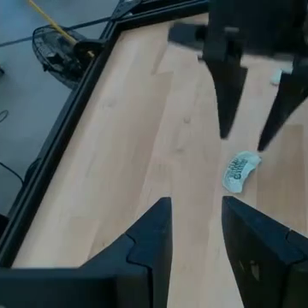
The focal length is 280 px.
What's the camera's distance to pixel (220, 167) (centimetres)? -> 32.6 cm
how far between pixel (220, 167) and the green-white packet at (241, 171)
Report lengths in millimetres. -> 25 mm
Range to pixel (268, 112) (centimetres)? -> 34.3 cm
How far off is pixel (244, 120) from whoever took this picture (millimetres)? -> 351 mm
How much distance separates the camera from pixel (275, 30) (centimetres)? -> 19.5 cm
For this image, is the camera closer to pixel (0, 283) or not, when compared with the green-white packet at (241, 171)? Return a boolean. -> true
